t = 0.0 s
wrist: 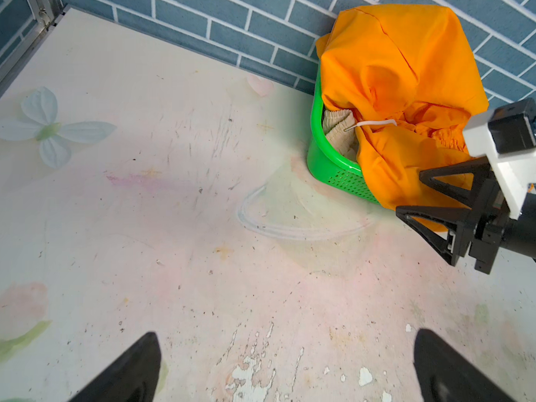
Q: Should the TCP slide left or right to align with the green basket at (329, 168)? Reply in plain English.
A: Right, that's it.
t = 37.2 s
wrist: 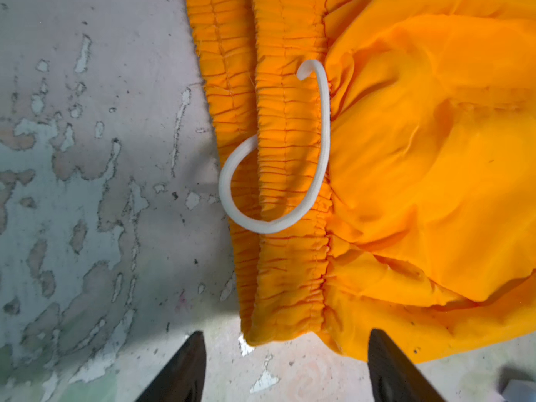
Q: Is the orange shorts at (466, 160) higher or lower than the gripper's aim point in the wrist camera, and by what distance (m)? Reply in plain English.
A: Approximately 0.035 meters up.
